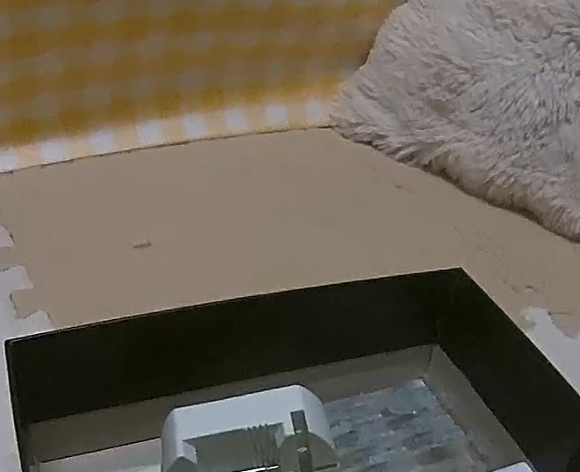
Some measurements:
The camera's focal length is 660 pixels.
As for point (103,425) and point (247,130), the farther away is point (247,130).
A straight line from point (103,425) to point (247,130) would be 355 millimeters long.
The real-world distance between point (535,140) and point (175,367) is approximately 346 millimeters.
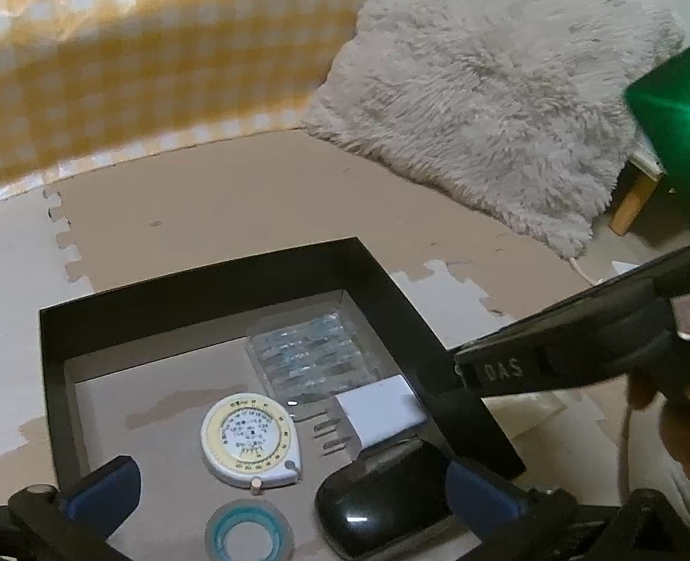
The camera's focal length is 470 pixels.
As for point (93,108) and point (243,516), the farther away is point (93,108).
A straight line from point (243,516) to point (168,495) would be 44 millimeters long.
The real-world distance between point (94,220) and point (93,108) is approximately 123 millimeters.
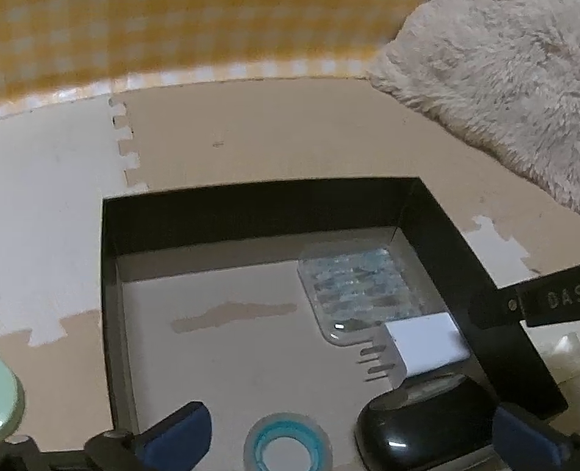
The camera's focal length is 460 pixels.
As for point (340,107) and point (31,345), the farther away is point (340,107).
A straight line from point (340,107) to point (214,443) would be 392 millimeters long.
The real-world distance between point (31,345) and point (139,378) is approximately 76 millimeters.
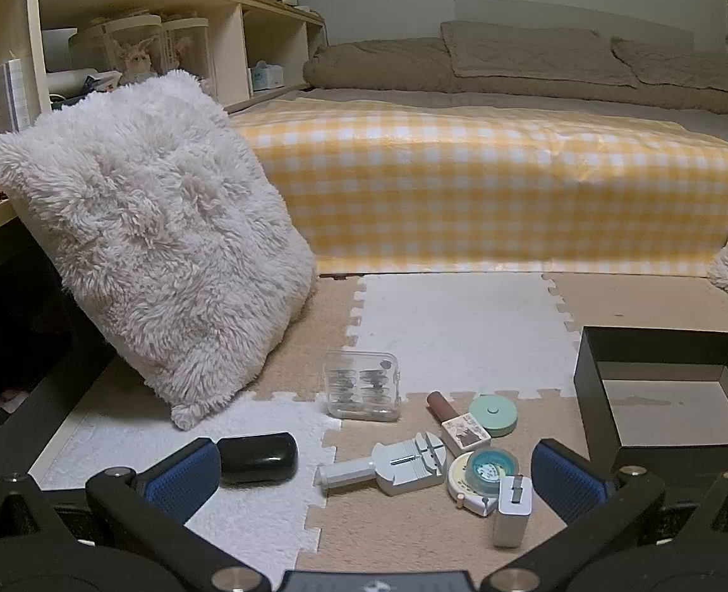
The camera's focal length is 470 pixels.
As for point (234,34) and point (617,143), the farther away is point (234,34).
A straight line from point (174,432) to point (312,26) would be 1687 millimeters long.
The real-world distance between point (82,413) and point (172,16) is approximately 821 millimeters.
